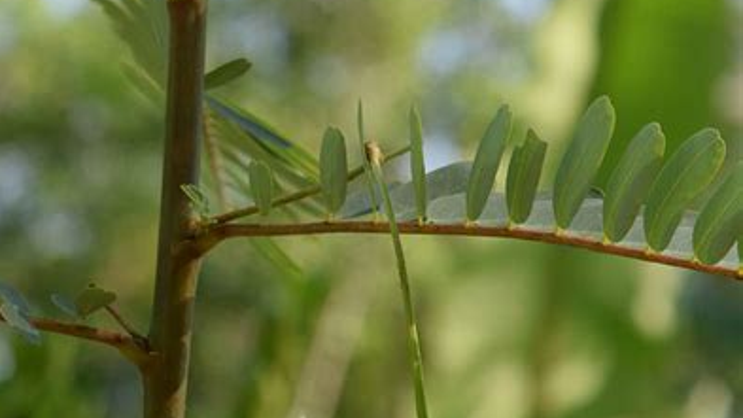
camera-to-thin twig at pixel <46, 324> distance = 22 inches
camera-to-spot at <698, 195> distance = 22 inches
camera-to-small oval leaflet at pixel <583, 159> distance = 22 inches
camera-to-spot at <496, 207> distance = 22 inches
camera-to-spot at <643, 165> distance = 22 inches
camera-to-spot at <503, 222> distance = 22 inches
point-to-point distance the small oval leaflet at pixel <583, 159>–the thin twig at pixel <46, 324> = 5 inches
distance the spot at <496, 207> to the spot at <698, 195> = 2 inches
